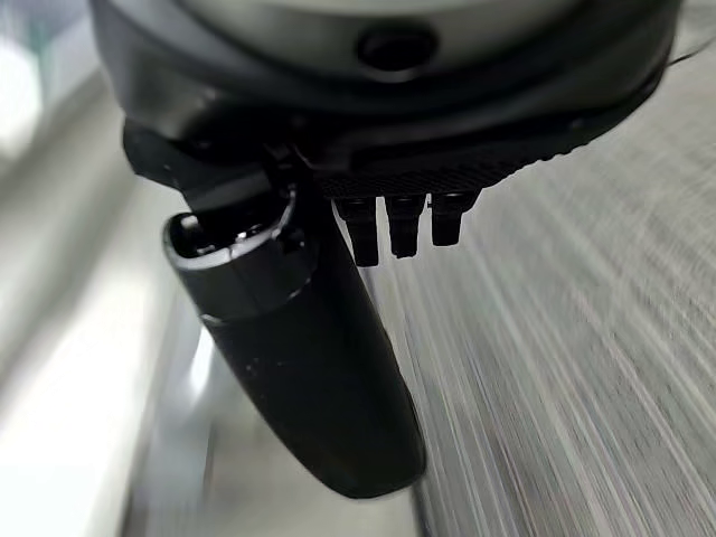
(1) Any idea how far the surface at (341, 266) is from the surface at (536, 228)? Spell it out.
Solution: six hundred five millimetres
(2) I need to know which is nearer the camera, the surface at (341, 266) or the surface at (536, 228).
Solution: the surface at (341, 266)
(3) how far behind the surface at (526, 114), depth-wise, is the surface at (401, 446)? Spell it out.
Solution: thirty-four millimetres
